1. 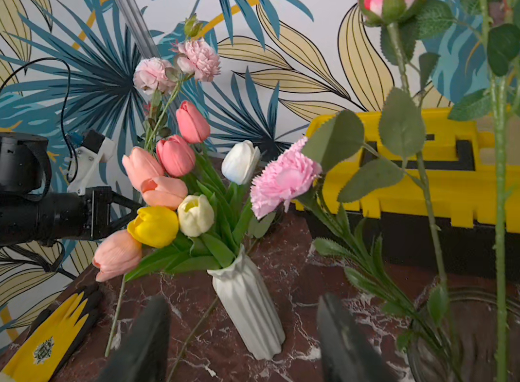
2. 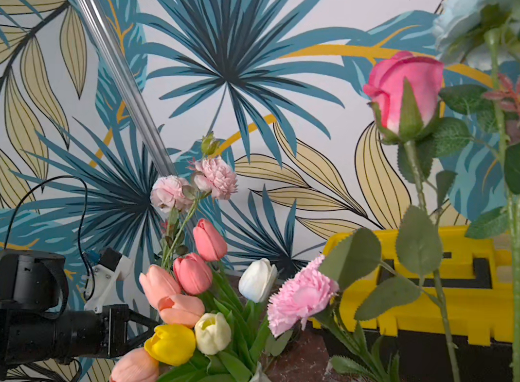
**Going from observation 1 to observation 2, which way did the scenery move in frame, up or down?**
down

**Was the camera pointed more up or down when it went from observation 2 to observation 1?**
down

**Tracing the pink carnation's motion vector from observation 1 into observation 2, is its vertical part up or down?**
down

